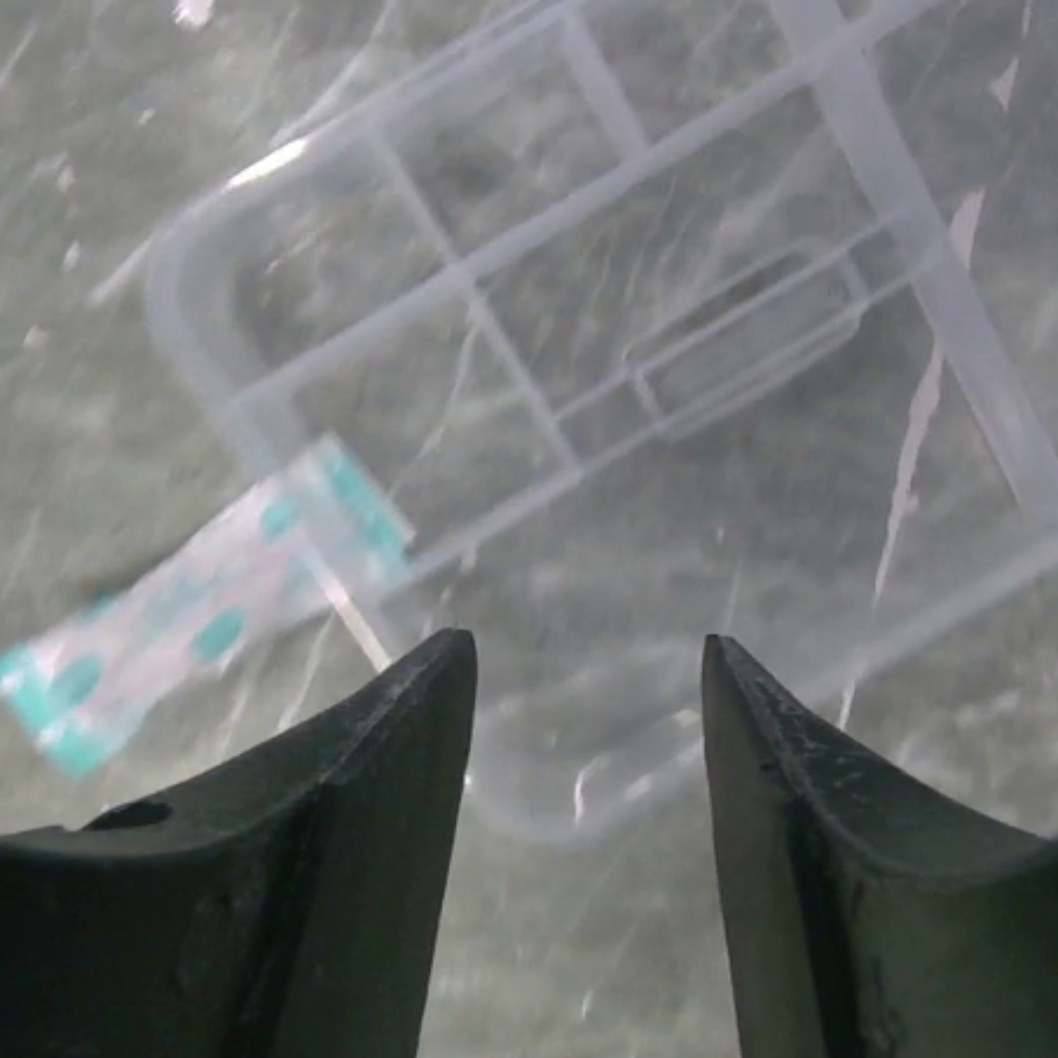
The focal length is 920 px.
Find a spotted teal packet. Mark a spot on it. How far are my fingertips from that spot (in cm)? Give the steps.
Where the fingertips would meet: pixel (629, 662), depth ≈ 14.9 cm
Spotted teal packet: pixel (80, 686), depth ≈ 19.5 cm
Ahead = object depth - fingertip depth = 19.5 - 14.9 = 4.6 cm
Right of the fingertips ≈ -11.8 cm
Down from the fingertips ≈ 1.1 cm
Straight-line distance = √(ahead² + right² + down²) = √(4.6² + (-11.8)² + 1.1²) = 12.7 cm
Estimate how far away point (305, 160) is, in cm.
20.1
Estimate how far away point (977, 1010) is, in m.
0.04
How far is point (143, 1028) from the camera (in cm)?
5.0
